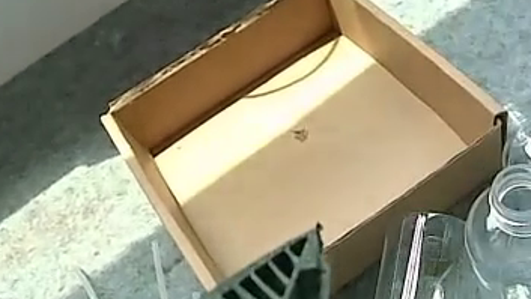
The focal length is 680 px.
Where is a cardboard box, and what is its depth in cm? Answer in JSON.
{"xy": [315, 113], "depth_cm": 38.3}
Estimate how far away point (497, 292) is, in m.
0.297
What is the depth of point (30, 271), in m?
0.365
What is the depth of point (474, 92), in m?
0.315
